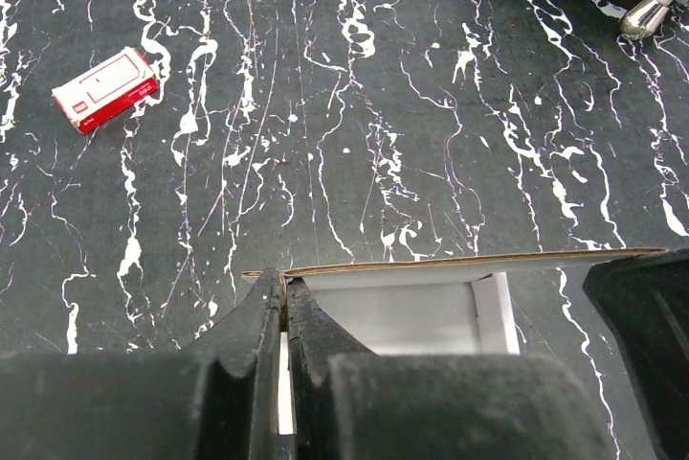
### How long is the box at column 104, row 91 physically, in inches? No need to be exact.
3 inches

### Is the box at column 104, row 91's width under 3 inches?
Yes

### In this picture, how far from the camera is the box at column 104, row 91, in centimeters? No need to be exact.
31 centimeters

